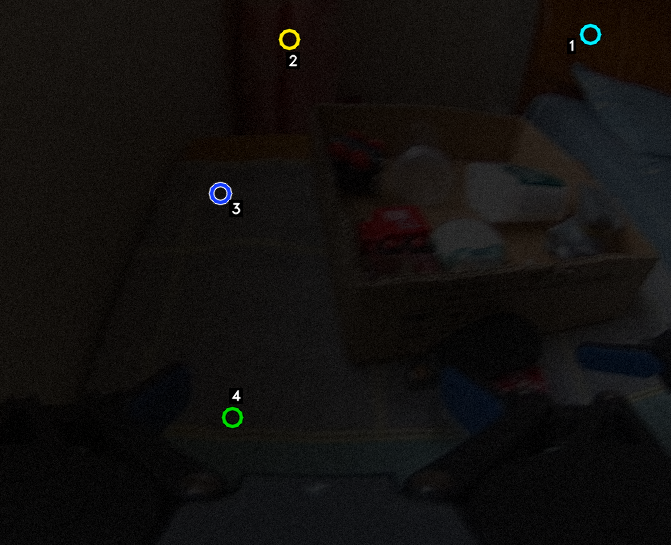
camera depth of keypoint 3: 36.6 cm
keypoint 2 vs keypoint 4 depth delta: 39.3 cm
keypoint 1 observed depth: 97.9 cm
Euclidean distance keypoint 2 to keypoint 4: 63.4 cm
